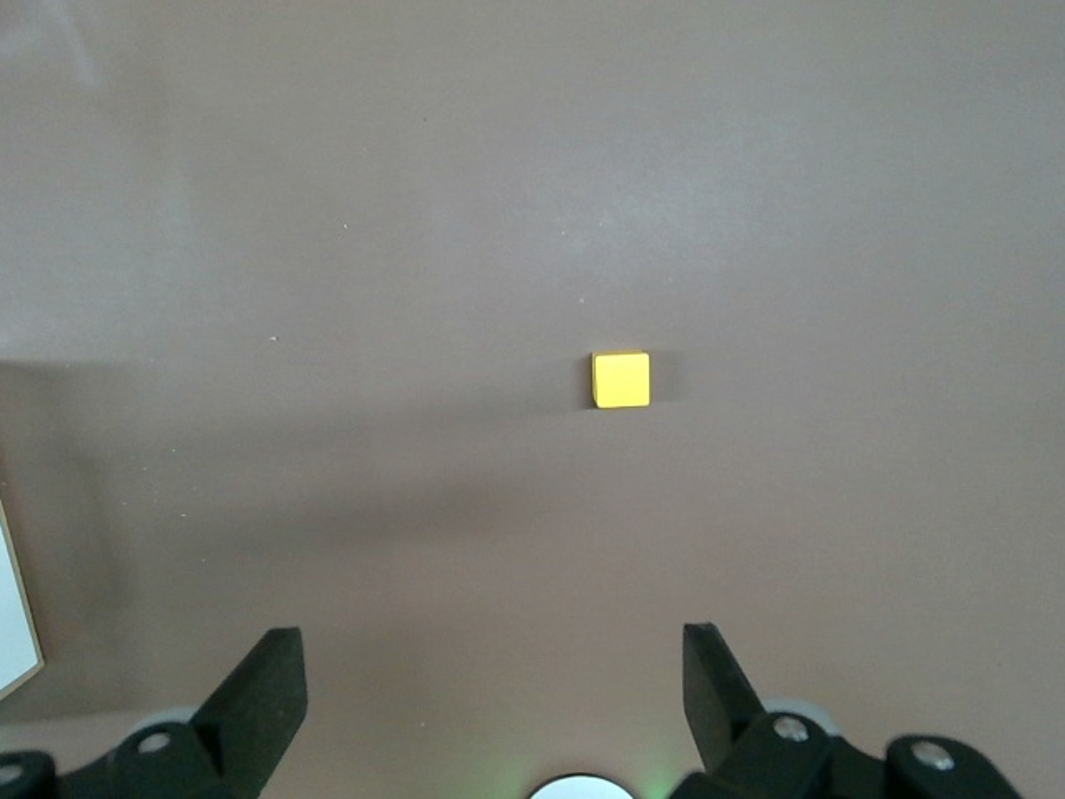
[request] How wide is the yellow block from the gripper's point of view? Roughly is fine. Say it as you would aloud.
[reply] Fifty-three millimetres
